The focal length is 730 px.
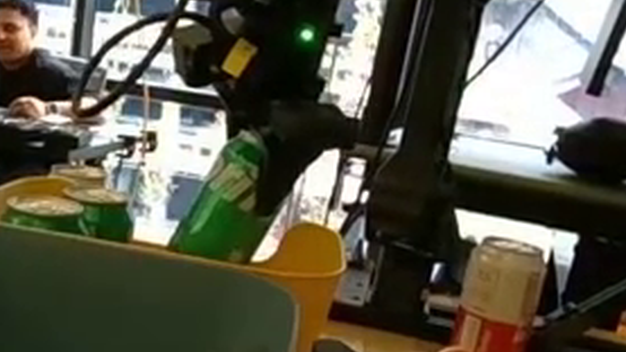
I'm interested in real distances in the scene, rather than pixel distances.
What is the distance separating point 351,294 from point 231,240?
0.968ft

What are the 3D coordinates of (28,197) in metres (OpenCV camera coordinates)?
(-0.219, 0.016, 0.538)

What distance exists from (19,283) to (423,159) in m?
0.404

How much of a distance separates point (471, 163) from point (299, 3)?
2.238ft

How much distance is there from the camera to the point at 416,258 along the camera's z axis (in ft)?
2.522

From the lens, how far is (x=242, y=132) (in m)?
0.552

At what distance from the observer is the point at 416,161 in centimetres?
72.1

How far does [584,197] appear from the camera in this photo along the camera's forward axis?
3.607 feet

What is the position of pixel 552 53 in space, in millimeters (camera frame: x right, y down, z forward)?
(993, -511, 3352)

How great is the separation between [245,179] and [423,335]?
324 mm

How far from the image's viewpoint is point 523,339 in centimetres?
70.1

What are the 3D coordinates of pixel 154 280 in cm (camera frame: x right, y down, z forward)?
(-10.1, 6.7, 45.4)

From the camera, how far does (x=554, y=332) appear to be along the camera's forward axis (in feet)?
2.518

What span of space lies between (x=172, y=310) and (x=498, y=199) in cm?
74.9

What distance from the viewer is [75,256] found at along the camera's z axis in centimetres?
45.5

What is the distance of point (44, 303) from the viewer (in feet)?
1.495

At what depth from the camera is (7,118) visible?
2279mm
